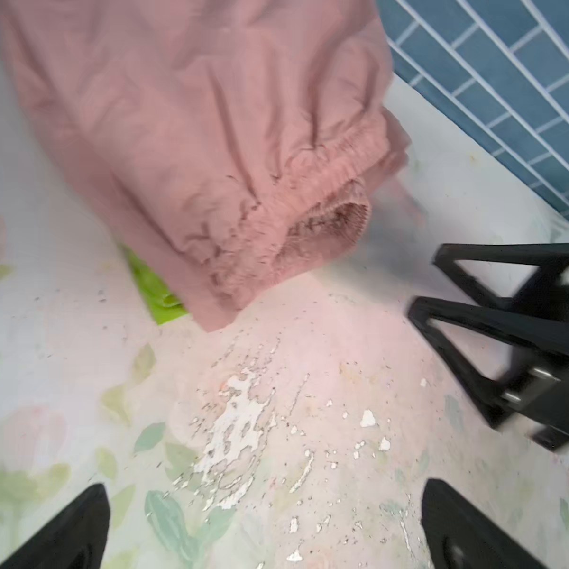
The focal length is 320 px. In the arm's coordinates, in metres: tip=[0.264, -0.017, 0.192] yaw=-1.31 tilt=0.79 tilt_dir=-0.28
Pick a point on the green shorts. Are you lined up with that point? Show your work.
Green shorts: at (156, 295)
Spot straight below the gripper: (152, 420)
Offset right in the picture: about -0.004 m
Offset up in the picture: about 0.093 m
Picture right, in the arm's axes = (cos(yaw), sin(yaw)) = (cos(-1.31), sin(-1.31)) = (0.258, -0.966)
Picture up, in the arm's axes = (-sin(yaw), cos(yaw)) = (0.966, 0.258)
Move = offset right * picture right + offset up * picture up = -0.004 * (0.258, -0.966) + 0.093 * (0.966, 0.258) = (0.089, 0.028) m
Goal = tip + move = (0.264, -0.017) + (0.089, 0.028) = (0.353, 0.011) m
Length of the move = sqrt(0.089^2 + 0.028^2) = 0.093 m
Lined up (within 0.02 m)? 0.093 >= 0.02, so no
